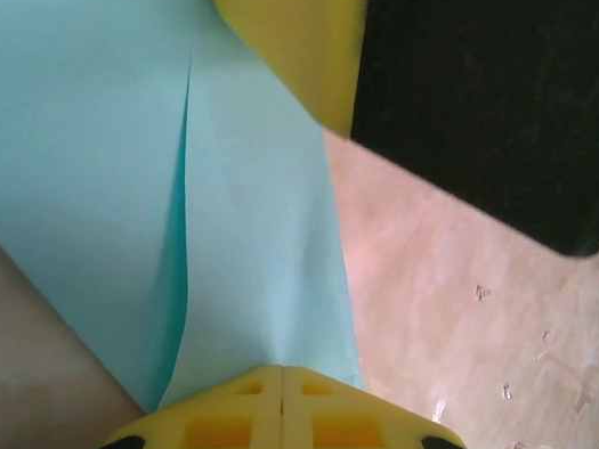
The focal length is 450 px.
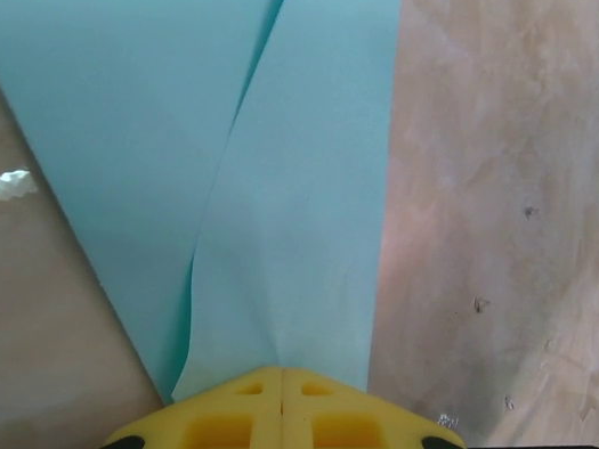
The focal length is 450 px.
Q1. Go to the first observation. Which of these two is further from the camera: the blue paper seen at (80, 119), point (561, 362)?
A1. Of the blue paper seen at (80, 119) and point (561, 362), the camera is farther from point (561, 362).

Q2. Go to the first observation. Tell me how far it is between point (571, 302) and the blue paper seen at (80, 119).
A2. The vector from point (571, 302) to the blue paper seen at (80, 119) has a length of 10 inches.

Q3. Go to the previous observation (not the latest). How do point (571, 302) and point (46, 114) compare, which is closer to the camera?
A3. Comparing point (571, 302) and point (46, 114), the smaller distance from the camera belongs to point (46, 114).

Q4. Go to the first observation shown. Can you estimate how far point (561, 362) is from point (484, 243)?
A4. Taking depth into account, point (484, 243) and point (561, 362) are 5 inches apart.

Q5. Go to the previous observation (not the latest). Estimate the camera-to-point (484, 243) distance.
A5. The distance from the camera to point (484, 243) is 6 inches.

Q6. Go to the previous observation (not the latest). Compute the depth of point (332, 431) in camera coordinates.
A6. The depth of point (332, 431) is 3 inches.

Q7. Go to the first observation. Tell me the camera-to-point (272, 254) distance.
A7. The range from the camera to point (272, 254) is 4 inches.

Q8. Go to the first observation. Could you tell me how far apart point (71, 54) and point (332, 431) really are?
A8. Between point (71, 54) and point (332, 431), the distance is 3 inches.

